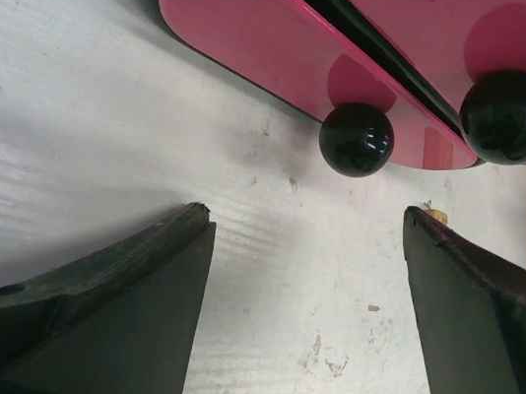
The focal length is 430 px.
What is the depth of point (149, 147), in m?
0.14
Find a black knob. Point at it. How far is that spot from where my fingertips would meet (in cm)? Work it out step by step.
Where the fingertips would meet: pixel (305, 213), depth ≈ 14.9 cm
Black knob: pixel (355, 132), depth ≈ 16.5 cm
Forward = object depth − fingertip depth = 16.5 − 14.9 = 1.6 cm
Right of the fingertips ≈ 1.9 cm
Down from the fingertips ≈ -2.9 cm
Distance = √(forward² + right² + down²) = √(1.6² + 1.9² + (-2.9)²) = 3.8 cm
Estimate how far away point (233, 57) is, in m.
0.15
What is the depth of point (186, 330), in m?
0.12
